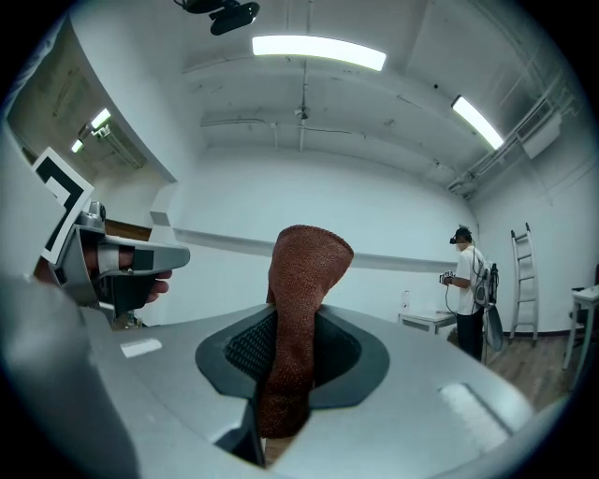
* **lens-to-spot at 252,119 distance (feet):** 5.4
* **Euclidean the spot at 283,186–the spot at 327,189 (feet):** 1.9
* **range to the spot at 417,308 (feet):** 4.7
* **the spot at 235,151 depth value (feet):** 6.6
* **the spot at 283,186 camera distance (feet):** 5.9
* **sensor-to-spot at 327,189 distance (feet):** 5.9
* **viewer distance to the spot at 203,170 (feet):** 6.1
